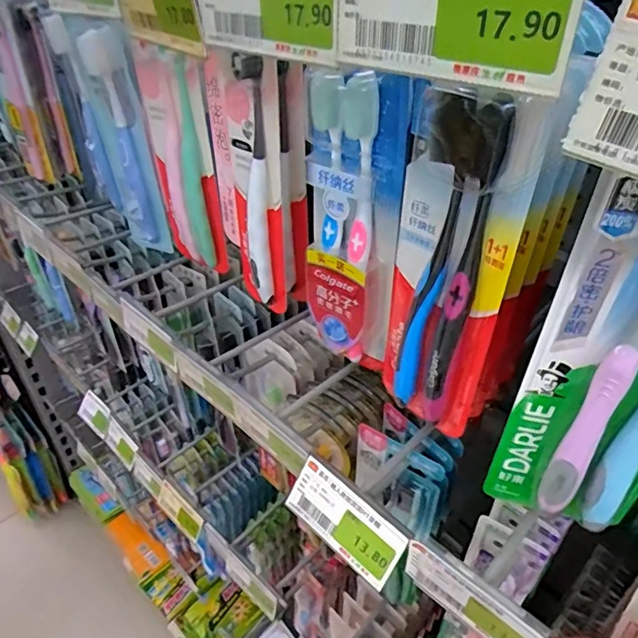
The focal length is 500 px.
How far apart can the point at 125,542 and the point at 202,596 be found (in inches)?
11.02

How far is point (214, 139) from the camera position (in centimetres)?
35.9

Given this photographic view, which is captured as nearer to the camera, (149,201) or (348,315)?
(348,315)

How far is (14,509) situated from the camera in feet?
4.71

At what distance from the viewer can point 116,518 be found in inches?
51.17

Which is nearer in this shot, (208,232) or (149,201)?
(208,232)

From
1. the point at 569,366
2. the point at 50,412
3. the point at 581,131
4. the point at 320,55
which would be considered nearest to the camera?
the point at 581,131

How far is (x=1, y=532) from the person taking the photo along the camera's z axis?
56.01 inches

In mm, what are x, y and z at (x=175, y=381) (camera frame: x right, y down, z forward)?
(-176, 77, 615)

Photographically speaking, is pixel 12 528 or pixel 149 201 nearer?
pixel 149 201

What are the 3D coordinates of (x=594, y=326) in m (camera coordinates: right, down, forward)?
(0.112, 0.003, 0.205)

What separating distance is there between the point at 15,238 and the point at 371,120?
800 mm

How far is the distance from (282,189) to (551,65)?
23.0 centimetres

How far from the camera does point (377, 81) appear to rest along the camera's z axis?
0.24m

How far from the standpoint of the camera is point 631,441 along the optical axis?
0.22 metres

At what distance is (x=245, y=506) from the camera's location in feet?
2.38

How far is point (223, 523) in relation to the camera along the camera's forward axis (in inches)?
27.56

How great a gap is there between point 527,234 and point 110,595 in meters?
1.36

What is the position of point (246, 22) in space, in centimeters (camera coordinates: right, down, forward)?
(-3.0, -12.3, 20.7)

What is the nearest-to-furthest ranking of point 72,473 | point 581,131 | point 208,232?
point 581,131 < point 208,232 < point 72,473

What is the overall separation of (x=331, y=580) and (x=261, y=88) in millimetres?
569

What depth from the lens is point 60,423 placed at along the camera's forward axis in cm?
125.7

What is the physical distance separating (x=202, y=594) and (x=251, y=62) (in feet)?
3.76
